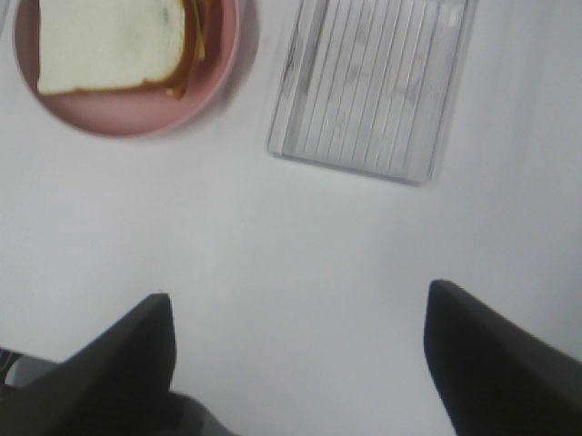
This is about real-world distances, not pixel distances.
Question: What distance is there between the point at (x=344, y=151) and the point at (x=542, y=240)? No need to be exact.
Answer: 181 millimeters

Question: closest to cam between the point at (x=344, y=151) and the point at (x=125, y=389)?
Answer: the point at (x=125, y=389)

Question: Estimate how far from the lens the point at (x=417, y=176) is. No need to be exact.
Answer: 395 millimeters

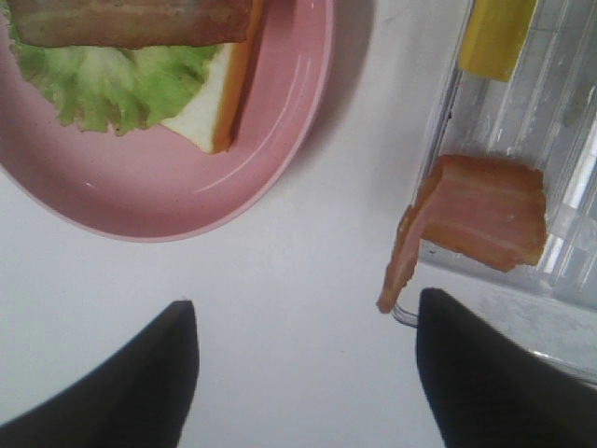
Question: What distance is there between the point at (x=528, y=113) and the point at (x=335, y=391)? No need to be exact.
Answer: 174 millimeters

Question: closest to cam between the point at (x=528, y=113) and the point at (x=165, y=364)?
Answer: the point at (x=165, y=364)

Question: Estimate how far from the lens the point at (x=317, y=144) is. No need to be exact.
Answer: 228 millimeters

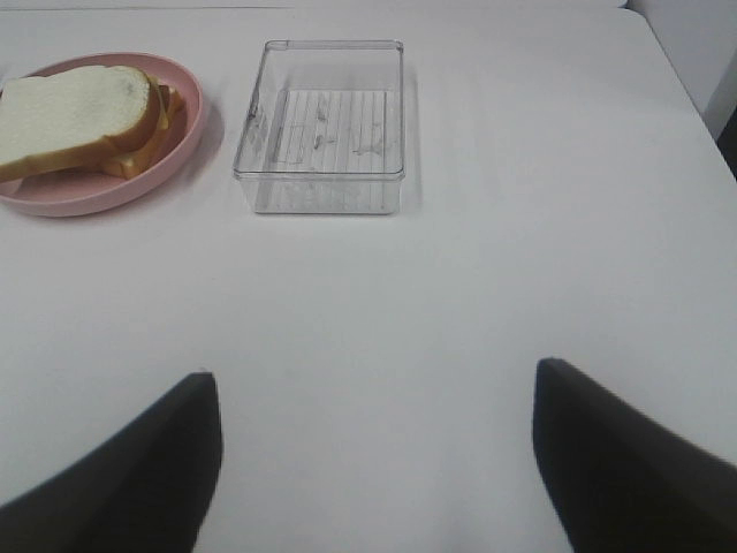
Question: What distance is there between the point at (x=129, y=338) and the point at (x=39, y=115)? No need to be exact.
Answer: 215 millimeters

Question: closest to cam between the point at (x=10, y=436) and the point at (x=48, y=179)?
Answer: the point at (x=10, y=436)

Question: Estimate how far from the lens the point at (x=33, y=258) is. No need to be exact.
Answer: 451 millimeters

